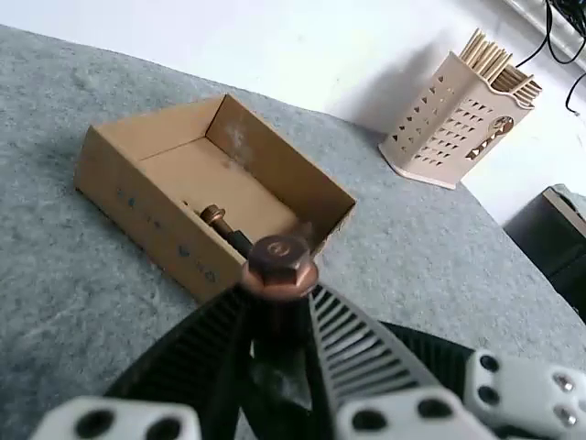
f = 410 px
farther from viewpoint the copper bolt located at 279,262 vs the surface at 526,225: surface at 526,225
the copper bolt located at 279,262 to the surface at 198,52 dist (centimeters): 47.1
the surface at 577,75 depth (centimeters): 77.5
